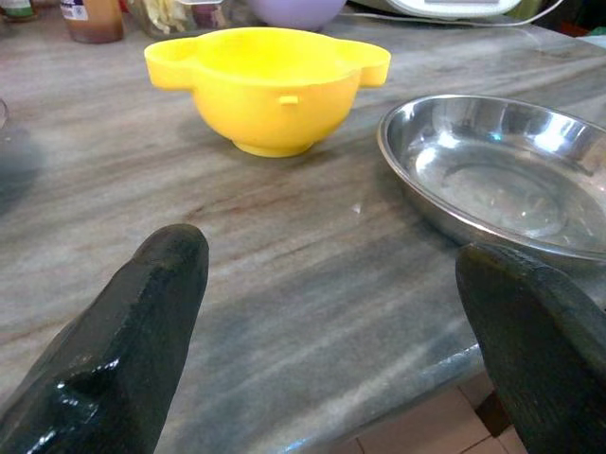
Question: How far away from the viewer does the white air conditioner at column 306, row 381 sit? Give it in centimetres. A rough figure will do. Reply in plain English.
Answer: I can't answer that: there isn't a white air conditioner in the photo.

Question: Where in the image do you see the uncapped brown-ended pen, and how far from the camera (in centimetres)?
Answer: I can't find the uncapped brown-ended pen in this picture.

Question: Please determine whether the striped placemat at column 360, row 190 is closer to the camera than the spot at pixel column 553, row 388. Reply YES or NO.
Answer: I don't see a striped placemat.

